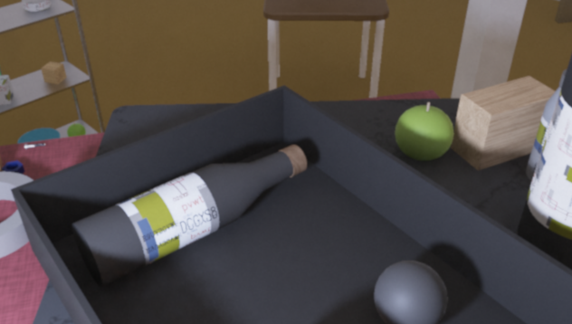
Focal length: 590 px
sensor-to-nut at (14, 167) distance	658 millimeters
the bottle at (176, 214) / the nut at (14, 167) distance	254 millimeters
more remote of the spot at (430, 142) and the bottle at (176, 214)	the spot at (430, 142)
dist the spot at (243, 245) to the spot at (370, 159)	147 millimeters
